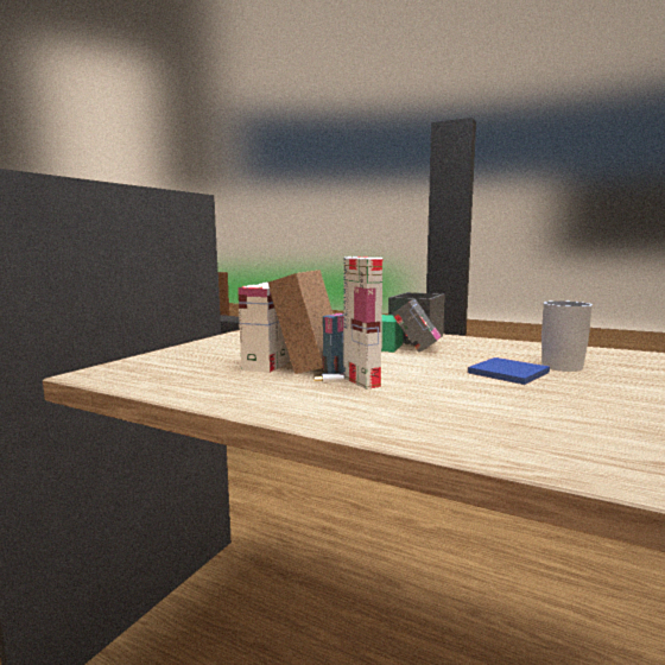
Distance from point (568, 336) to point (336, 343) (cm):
30.2
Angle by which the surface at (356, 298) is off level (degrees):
90
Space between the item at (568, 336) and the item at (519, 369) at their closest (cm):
1.8
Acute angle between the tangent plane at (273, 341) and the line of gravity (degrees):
0
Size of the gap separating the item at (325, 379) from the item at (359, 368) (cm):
0.7
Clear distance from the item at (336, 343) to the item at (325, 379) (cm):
0.6
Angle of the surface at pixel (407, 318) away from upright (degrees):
0
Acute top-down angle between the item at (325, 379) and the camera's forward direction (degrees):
83
